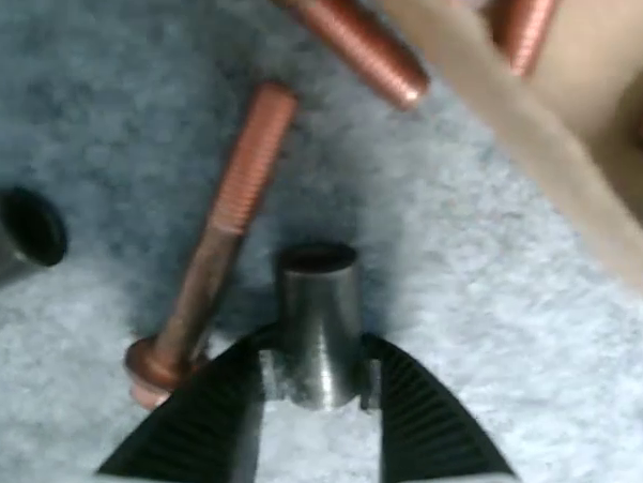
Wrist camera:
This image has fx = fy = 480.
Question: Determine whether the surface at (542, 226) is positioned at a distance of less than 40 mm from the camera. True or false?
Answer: false

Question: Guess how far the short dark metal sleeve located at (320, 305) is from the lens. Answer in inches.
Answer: approx. 3.8 in

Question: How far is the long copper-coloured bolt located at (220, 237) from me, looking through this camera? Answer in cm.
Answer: approx. 10.3 cm

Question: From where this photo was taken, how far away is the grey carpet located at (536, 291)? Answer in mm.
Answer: approx. 113 mm

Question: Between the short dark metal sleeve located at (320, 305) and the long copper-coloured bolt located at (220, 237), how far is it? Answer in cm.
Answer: approx. 2.6 cm

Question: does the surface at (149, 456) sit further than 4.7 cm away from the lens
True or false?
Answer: true

